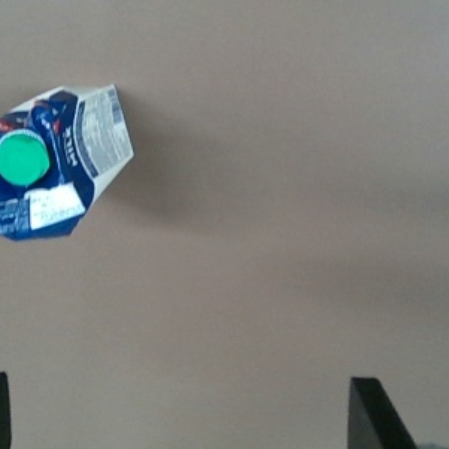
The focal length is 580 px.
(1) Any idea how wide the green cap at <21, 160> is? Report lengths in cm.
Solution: Something like 3.3 cm.
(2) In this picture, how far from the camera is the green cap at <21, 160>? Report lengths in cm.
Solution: Close to 35.7 cm.
